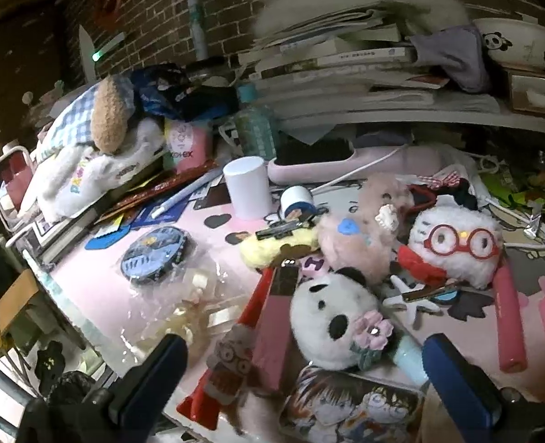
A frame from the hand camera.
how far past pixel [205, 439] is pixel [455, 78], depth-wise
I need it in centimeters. 15.7
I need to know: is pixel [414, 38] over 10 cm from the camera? Yes.
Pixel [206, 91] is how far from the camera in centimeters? 35.3
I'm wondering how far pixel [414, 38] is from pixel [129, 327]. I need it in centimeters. 43.4
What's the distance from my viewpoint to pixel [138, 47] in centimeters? 83.9
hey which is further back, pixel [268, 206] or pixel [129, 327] pixel [268, 206]
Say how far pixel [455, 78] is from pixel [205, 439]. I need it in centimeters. 43.7
